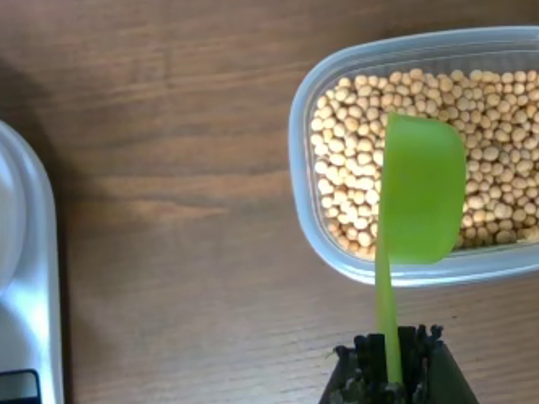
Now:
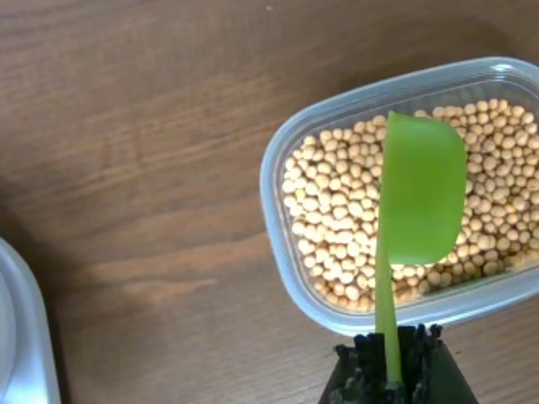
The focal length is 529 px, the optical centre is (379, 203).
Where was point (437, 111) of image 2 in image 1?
[475, 74]
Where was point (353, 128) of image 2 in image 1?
[388, 78]
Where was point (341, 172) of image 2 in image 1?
[371, 119]
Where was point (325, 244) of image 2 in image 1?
[344, 187]
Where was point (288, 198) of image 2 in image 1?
[315, 136]
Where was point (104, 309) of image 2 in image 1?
[113, 221]
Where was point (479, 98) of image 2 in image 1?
[519, 67]
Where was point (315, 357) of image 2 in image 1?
[316, 300]
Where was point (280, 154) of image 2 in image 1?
[312, 92]
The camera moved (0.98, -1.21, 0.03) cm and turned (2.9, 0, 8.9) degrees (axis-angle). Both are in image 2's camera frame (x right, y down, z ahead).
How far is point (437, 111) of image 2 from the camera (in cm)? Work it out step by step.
Match in image 1: (475, 74)
Lens distortion: small
Without the rotation = (475, 74) rotated by (-2.9, 0, -8.9) degrees = (455, 89)
Parallax in y = 89 - 111 = -22 px
Pixels from centre = 89 - 203 = -114 px
Depth = (focal length * move down - pixels from centre * move ahead) / parallax = (529 * (-1.21) - (-114) * 0.03) / (-22) = (-640.09 - (-3.42)) / (-22) = -636.67 / (-22) = 28.9 cm
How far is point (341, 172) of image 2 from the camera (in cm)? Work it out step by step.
Match in image 1: (371, 119)
Lens distortion: small
Without the rotation = (371, 119) rotated by (-2.9, 0, -8.9) degrees = (360, 148)
Parallax in y = 148 - 172 = -24 px
Pixels from centre = 148 - 203 = -55 px
Depth = (focal length * move down - pixels from centre * move ahead) / parallax = (529 * (-1.21) - (-55) * 0.03) / (-24) = (-640.09 - (-1.65)) / (-24) = -638.44 / (-24) = 26.6 cm
